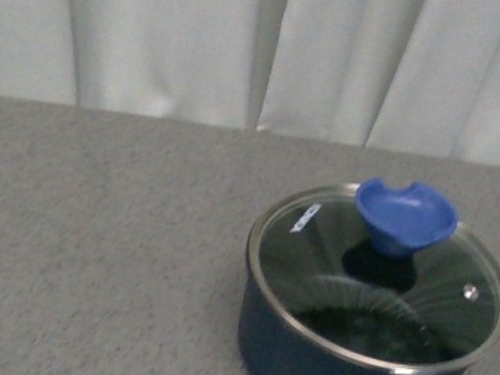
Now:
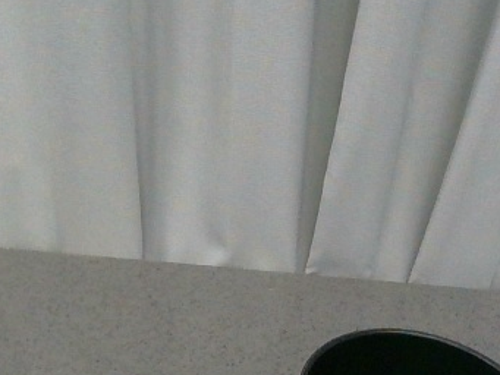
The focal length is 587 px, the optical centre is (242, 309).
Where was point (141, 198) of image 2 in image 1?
[73, 31]
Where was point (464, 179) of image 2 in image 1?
[435, 29]
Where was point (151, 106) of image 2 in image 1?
out of view
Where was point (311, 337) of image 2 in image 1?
[259, 198]
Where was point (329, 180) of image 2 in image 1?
[287, 21]
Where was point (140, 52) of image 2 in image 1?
out of view
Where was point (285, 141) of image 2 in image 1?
out of view
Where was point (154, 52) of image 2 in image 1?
out of view
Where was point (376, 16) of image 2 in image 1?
out of view
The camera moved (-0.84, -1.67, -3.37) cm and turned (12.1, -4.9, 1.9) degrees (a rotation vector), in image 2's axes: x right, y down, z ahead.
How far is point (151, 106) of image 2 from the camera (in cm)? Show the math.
Match in image 1: out of view, so can't triangulate
Depth by eye ≈ 61.6 cm
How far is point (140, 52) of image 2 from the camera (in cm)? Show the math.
Match in image 1: out of view, so can't triangulate
Depth by eye ≈ 58.6 cm
